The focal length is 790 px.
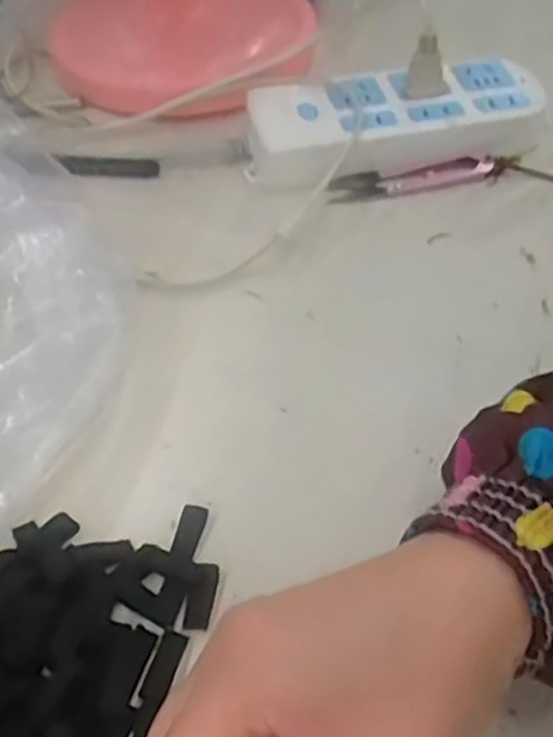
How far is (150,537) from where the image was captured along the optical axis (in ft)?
1.071

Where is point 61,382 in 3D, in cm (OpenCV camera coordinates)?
(-9.3, 0.6, 34.1)

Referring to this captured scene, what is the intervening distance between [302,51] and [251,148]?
4.87 inches

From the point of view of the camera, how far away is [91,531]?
1.075 feet

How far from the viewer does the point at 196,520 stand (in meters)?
0.324

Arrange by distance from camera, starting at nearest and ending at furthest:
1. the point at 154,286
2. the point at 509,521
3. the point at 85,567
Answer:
the point at 509,521, the point at 85,567, the point at 154,286

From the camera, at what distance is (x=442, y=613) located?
0.207 m

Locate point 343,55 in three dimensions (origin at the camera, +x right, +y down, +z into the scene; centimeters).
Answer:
(4.9, -22.9, 57.8)

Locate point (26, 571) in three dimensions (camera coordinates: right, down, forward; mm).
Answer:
(-95, 77, 299)

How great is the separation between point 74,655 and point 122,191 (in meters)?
0.284

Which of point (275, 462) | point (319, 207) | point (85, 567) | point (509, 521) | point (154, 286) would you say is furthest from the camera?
point (319, 207)

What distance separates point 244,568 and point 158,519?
4.3cm

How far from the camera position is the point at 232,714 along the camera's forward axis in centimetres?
18.9

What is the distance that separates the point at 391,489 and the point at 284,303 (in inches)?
4.79

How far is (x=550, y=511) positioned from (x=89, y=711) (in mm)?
164

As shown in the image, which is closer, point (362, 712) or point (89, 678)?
point (362, 712)

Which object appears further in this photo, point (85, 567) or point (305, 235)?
point (305, 235)

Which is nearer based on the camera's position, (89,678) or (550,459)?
(550,459)

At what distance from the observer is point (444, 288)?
0.420 m

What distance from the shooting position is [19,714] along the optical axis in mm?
257

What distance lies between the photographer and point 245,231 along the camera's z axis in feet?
1.470

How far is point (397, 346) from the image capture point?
39.9 cm

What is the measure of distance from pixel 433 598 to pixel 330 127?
33.5 cm
